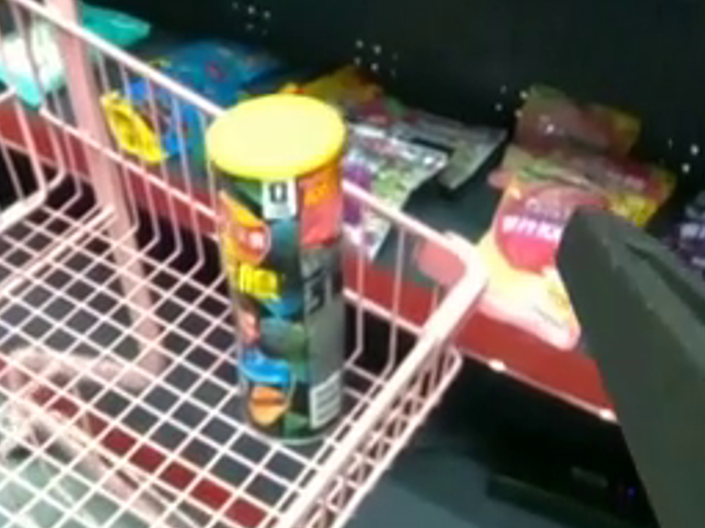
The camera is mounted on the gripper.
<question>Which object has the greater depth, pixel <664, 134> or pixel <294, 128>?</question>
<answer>pixel <664, 134></answer>
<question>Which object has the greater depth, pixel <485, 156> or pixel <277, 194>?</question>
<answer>pixel <485, 156></answer>
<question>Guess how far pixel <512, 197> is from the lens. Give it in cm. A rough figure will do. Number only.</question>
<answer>87</answer>
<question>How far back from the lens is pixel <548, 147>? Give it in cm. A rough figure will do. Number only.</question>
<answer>99</answer>
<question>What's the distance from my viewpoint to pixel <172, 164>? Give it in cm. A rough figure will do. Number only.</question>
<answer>89</answer>
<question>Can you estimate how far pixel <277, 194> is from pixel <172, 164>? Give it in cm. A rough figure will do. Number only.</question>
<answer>48</answer>
